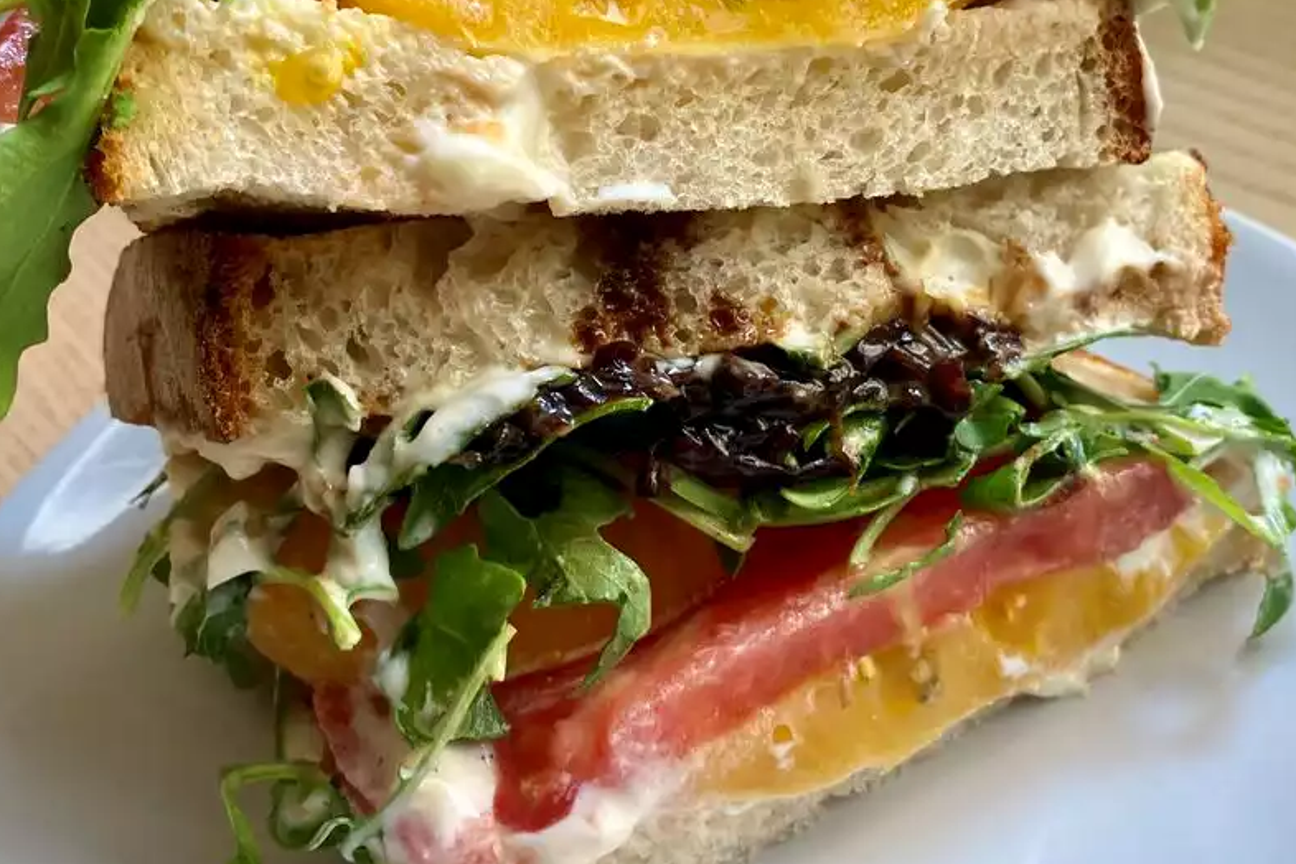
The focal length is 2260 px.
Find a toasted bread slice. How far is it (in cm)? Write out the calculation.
Position in the image: (635, 289)
Opposite edges: (112, 338), (1227, 238)
Size in pixels = √((1227 - 112)² + (338 - 238)²) = 1119 px
Physical size ≈ 11.5 cm
Depth = focal length · physical size / size in pixels = 2260 · 11.5 / 1119 = 23.2 cm
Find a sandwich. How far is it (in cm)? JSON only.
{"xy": [629, 193], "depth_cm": 22.3}
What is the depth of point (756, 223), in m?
0.237
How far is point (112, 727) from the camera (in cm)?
24.1
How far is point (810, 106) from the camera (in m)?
0.231
